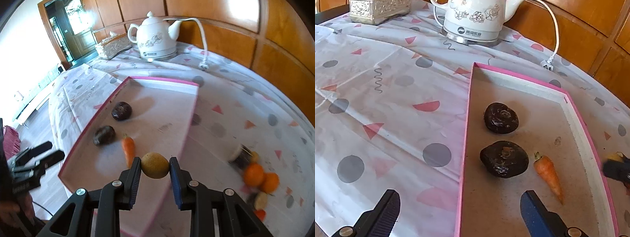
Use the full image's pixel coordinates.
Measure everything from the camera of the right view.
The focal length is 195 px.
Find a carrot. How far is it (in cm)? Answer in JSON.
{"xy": [549, 174], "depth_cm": 20.3}
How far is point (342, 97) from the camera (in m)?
0.235
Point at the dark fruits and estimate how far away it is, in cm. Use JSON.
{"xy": [500, 117], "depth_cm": 23.4}
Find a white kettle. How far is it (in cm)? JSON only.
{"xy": [474, 11], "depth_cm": 36.5}
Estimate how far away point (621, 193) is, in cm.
23.8
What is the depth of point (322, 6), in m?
0.806
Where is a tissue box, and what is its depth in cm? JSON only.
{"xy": [380, 3], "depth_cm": 40.2}
